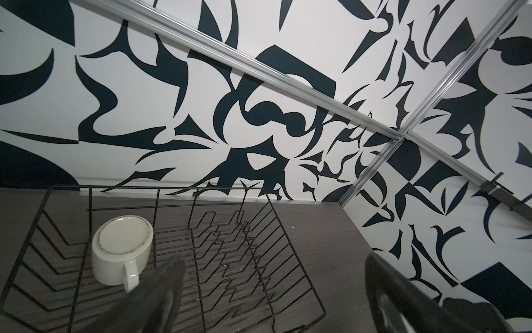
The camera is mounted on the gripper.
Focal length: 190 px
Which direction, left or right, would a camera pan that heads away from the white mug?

Right

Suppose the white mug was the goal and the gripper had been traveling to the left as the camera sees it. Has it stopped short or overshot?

Stopped short

